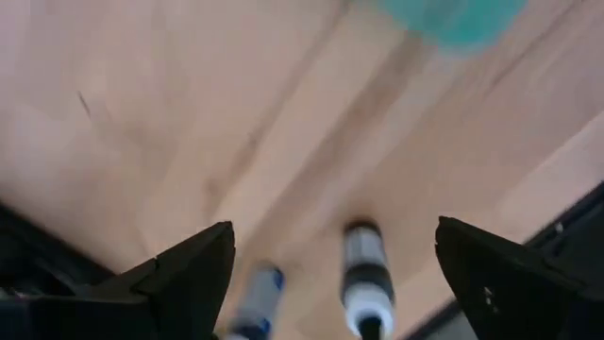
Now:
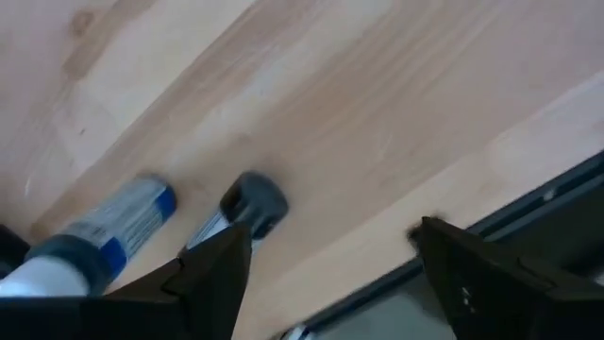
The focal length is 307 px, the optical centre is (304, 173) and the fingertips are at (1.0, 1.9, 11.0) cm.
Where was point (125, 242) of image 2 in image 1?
[270, 318]
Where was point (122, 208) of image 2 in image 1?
[258, 295]
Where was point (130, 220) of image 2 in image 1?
[268, 303]
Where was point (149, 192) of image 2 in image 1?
[269, 279]
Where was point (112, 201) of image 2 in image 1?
[252, 291]
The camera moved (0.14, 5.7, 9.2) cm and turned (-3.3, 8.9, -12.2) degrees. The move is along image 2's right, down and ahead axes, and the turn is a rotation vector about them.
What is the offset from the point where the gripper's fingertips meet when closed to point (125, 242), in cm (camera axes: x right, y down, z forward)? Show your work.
In image 1: (270, 318)
Lens distortion: small
Corrected for the turn = (270, 318) rotated by (3.3, -8.9, 12.2) degrees = (193, 286)
Parallax in x = 193 − 125 = 68 px
Pixels from centre = 193 − 304 = -111 px
Depth = (focal length × move right − pixels from centre × move ahead) / parallax = (307 × 0.14 − (-111) × 9.2) / 68 = (42.98 − (-1021.2)) / 68 = 1064.18 / 68 = 15.6 cm
Right of the camera = (x − centre x) × depth / focal length = (125 − 304) × 15.6 / 307 = -9.1 cm
Down from the camera = (y − centre y) × depth / focal length = (242 − 173) × 15.6 / 307 = 3.5 cm
From the fingertips = (right, down, depth) − fingertips = (-9.1, 3.5, 15.6) − (1.0, 1.9, 11.0) = (-10.1, 1.6, 4.6) cm
Would the fingertips close on that exact spot? no
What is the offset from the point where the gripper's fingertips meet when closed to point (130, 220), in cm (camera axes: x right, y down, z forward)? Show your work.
In image 1: (268, 303)
Lens distortion: small
Corrected for the turn = (268, 303) rotated by (3.3, -8.9, 12.2) degrees = (194, 271)
Parallax in x = 194 − 130 = 64 px
Pixels from centre = 194 − 304 = -110 px
Depth = (focal length × move right − pixels from centre × move ahead) / parallax = (307 × 0.14 − (-110) × 9.2) / 64 = (42.98 − (-1012)) / 64 = 1054.98 / 64 = 16.5 cm
Right of the camera = (x − centre x) × depth / focal length = (130 − 304) × 16.5 / 307 = -9.4 cm
Down from the camera = (y − centre y) × depth / focal length = (220 − 173) × 16.5 / 307 = 2.5 cm
From the fingertips = (right, down, depth) − fingertips = (-9.4, 2.5, 16.5) − (1.0, 1.9, 11.0) = (-10.4, 0.6, 5.5) cm
Would the fingertips close on that exact spot? no
